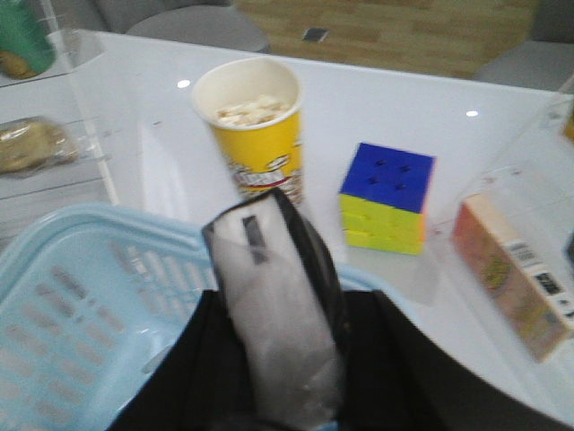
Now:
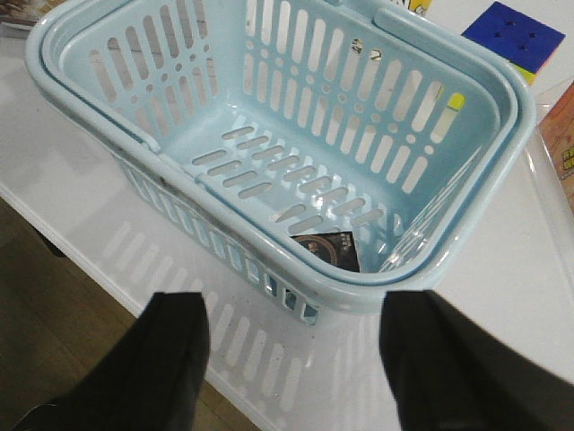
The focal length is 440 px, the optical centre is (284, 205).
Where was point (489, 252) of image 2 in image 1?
hidden
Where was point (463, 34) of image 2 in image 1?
[341, 191]
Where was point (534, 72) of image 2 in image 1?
[418, 210]
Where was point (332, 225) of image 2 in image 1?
out of view
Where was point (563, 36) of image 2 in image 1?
[432, 159]
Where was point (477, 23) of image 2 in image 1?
[351, 174]
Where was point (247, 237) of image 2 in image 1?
out of view
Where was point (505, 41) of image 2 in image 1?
[382, 185]
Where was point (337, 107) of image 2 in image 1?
hidden
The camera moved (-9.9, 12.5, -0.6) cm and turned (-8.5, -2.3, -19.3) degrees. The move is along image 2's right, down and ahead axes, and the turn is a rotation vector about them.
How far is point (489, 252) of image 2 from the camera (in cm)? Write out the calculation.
Match in image 1: hidden, so can't triangulate
Depth: about 44.9 cm
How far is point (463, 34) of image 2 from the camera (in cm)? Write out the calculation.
Match in image 1: (341, 191)
Lens distortion: small
Corrected for the turn = (341, 191) rotated by (8.5, 2.3, 19.3) degrees = (372, 149)
Parallax in y = 149 - 34 = 115 px
Pixels from centre = 149 - 205 = -56 px
Depth = (focal length * move down - pixels from centre * move ahead) / parallax = (440 * 12.5 - (-56) * (-0.6)) / 115 = (5500 - 33.6) / 115 = 5466.4 / 115 = 47.5 cm
